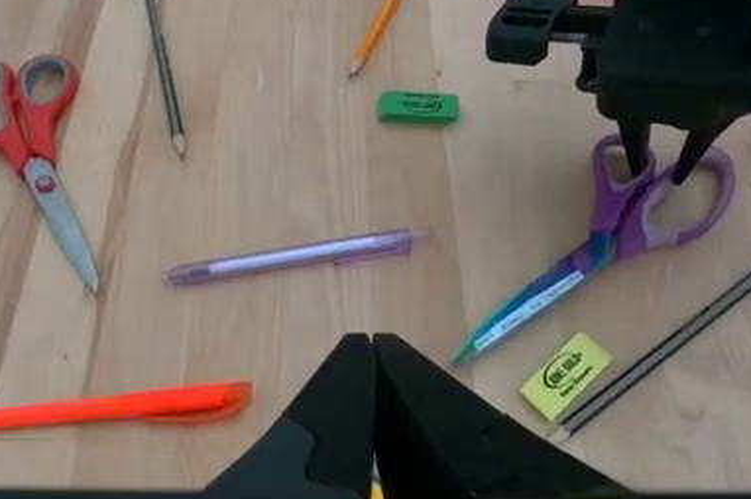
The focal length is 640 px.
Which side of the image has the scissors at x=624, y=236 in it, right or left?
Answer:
right
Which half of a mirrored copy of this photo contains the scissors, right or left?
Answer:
left
